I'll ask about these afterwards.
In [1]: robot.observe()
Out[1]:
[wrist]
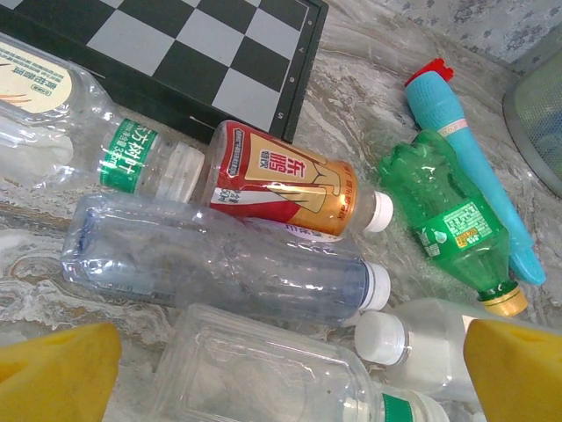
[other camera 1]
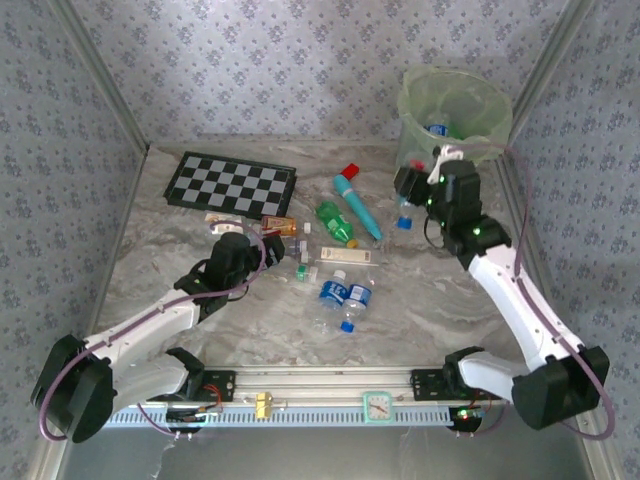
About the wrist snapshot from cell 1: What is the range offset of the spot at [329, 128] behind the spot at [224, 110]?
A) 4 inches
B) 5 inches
A) 4 inches

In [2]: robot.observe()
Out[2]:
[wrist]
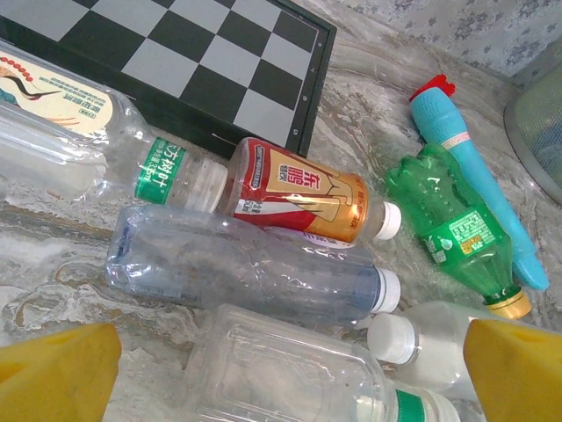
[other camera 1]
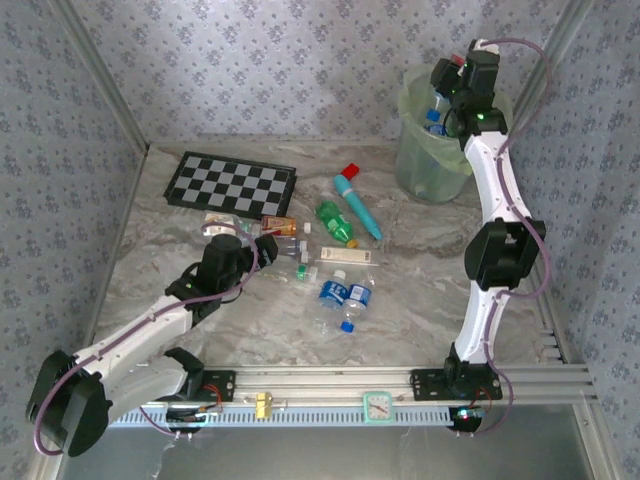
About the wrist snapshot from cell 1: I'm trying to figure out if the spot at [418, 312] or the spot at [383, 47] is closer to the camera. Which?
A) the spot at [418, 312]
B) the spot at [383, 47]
A) the spot at [418, 312]

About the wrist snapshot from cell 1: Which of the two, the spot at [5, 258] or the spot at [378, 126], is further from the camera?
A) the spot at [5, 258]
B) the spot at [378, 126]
B) the spot at [378, 126]

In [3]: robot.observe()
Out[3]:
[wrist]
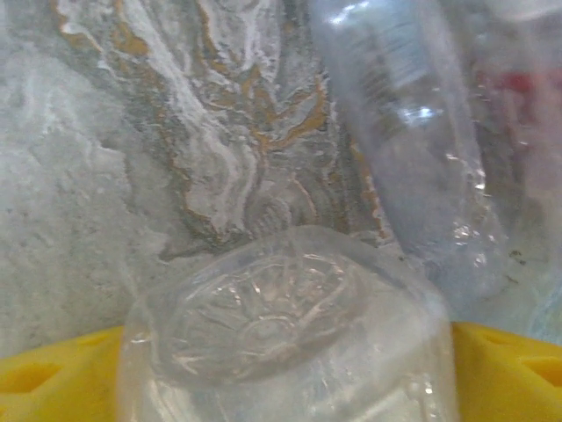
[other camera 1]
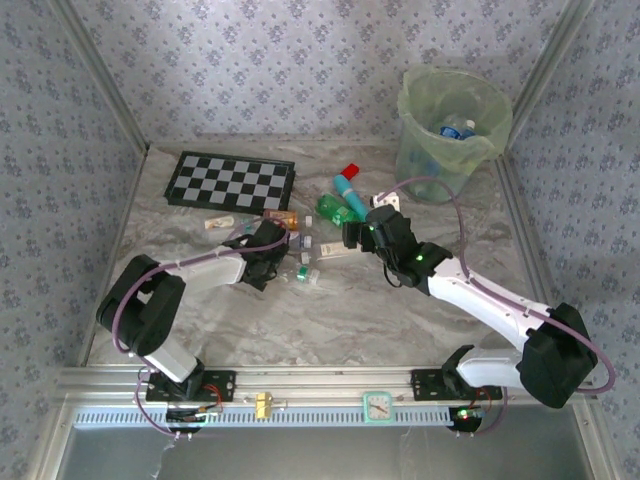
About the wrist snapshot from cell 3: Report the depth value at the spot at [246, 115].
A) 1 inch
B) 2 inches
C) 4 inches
C) 4 inches

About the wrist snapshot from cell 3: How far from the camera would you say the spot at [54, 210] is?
3 inches

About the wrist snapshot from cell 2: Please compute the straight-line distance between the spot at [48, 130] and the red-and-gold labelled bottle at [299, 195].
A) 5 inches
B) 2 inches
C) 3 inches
A) 5 inches

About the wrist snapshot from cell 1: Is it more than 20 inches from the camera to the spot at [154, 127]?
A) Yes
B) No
B) No

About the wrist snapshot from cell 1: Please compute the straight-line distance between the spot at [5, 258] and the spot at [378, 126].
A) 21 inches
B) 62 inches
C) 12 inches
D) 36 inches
C) 12 inches

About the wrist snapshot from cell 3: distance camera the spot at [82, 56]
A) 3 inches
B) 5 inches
A) 3 inches

